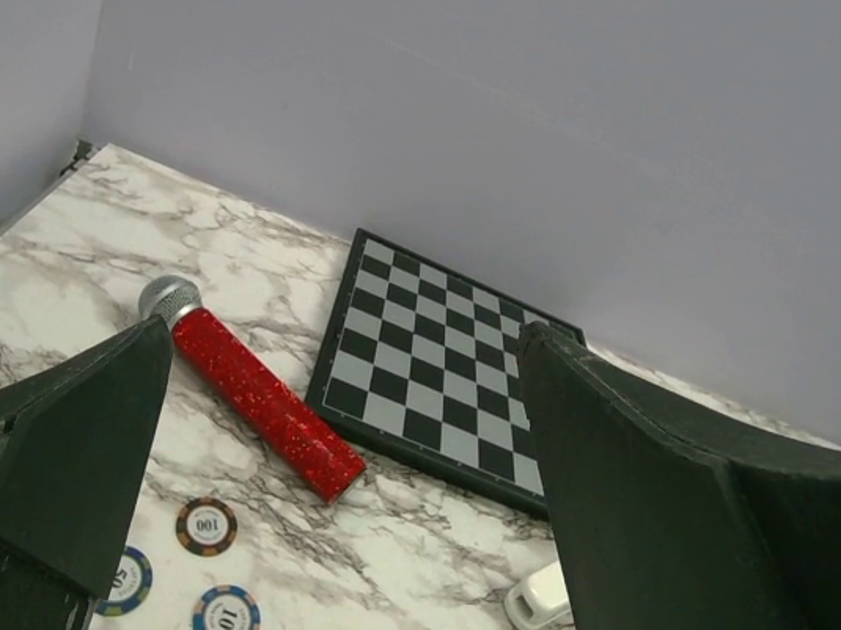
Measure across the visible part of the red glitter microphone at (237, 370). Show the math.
Actual size ≈ 22.3 cm
Edge pixels: (151, 282), (350, 485)
Size in pixels = √((350 - 151)² + (485 - 282)²) = 284 px
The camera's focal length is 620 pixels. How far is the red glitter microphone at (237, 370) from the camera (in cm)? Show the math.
Depth = focal length · actual size / size in pixels = 620 · 22.3 / 284 = 48.7 cm
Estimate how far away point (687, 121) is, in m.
0.67
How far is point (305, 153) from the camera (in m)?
0.72
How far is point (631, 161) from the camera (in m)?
0.69
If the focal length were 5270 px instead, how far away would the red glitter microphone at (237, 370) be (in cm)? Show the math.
Depth = focal length · actual size / size in pixels = 5270 · 22.3 / 284 = 413.8 cm
